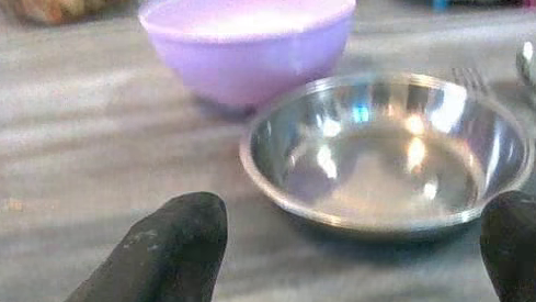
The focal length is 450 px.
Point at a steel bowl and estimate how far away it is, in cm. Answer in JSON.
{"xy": [388, 153], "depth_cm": 25.2}
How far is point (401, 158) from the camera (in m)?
0.25
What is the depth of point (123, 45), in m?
0.43
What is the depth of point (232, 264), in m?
0.20
